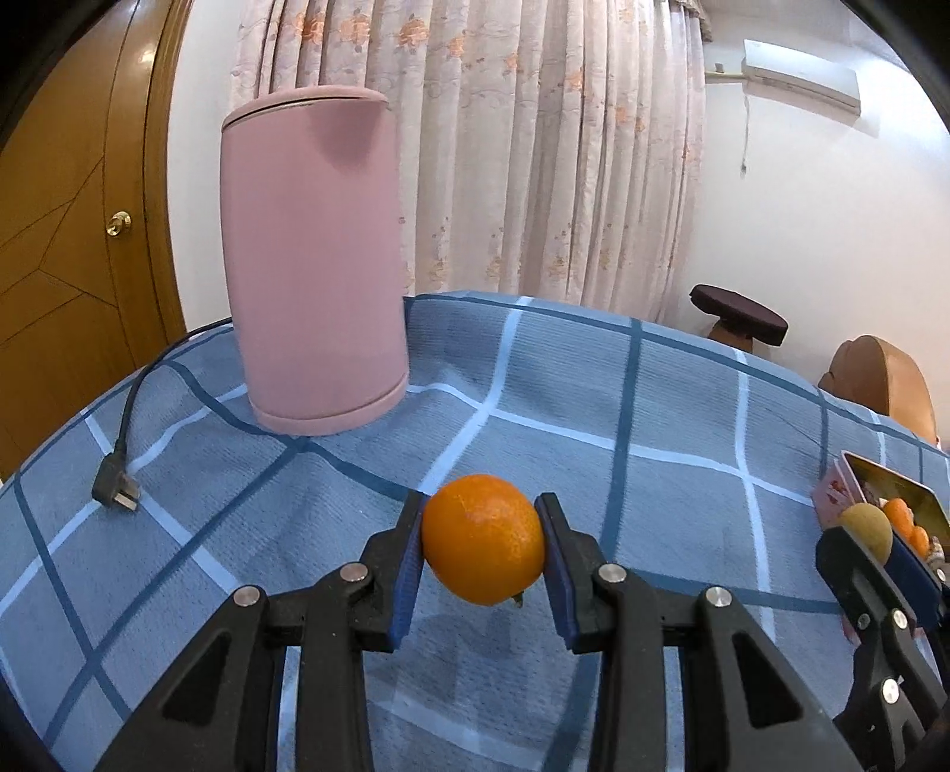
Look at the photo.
Could a parallel gripper set to 5 cm close around the orange seen at x=483, y=537?
Answer:
Yes
Which is the far one, the blue checked cloth seen at x=687, y=451 or the orange seen at x=483, y=537?
Answer:
The blue checked cloth
